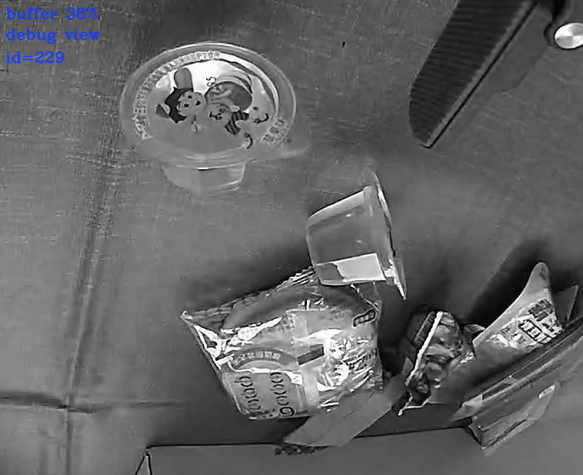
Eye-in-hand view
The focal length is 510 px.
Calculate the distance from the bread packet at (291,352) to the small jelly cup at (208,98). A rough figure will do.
About 0.12 m

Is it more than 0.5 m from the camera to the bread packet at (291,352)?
No

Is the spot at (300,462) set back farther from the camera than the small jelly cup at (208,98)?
Yes

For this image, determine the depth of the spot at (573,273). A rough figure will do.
About 0.31 m

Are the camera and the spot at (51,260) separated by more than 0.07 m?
Yes

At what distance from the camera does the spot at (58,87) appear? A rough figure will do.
About 0.14 m

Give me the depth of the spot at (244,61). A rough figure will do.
About 0.14 m

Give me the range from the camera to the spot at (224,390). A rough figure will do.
About 0.26 m

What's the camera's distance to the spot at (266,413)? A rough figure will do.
About 0.24 m

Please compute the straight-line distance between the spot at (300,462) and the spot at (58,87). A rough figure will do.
About 0.26 m

